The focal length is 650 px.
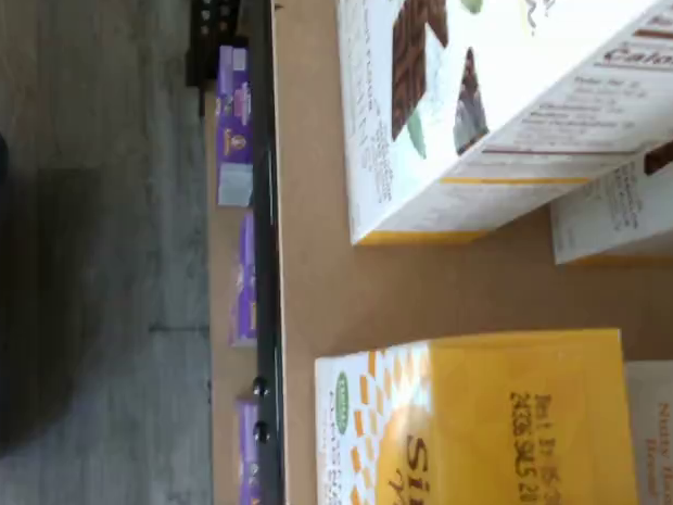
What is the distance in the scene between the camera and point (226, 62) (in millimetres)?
765

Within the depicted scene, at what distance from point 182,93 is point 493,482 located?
1004mm

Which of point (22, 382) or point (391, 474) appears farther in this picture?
point (22, 382)

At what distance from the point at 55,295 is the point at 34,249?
0.244ft

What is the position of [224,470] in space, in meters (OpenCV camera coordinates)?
(-0.151, 0.292, 0.878)

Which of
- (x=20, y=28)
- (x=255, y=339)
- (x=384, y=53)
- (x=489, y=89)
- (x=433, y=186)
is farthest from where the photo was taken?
(x=20, y=28)

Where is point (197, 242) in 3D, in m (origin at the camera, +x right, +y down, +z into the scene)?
(-0.213, -0.015, 1.006)

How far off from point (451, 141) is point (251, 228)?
57.9cm

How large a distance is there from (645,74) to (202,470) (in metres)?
0.924

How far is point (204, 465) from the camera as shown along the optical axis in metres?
0.945

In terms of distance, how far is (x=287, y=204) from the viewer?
0.274 meters

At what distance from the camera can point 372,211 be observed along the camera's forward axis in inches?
9.57

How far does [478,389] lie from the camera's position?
0.131m

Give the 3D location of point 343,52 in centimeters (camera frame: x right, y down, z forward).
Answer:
(0.3, -8.5, 28.2)

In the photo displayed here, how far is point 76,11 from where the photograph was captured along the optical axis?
3.400ft

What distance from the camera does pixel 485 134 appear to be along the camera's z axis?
0.152 meters

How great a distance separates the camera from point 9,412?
35.56 inches

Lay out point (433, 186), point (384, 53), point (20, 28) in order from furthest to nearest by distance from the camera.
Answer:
1. point (20, 28)
2. point (384, 53)
3. point (433, 186)

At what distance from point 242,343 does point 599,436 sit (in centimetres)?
69.4

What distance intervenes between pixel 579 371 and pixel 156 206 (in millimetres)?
930

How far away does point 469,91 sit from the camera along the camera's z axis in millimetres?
158

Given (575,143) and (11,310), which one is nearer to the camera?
(575,143)

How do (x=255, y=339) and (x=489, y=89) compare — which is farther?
(x=255, y=339)
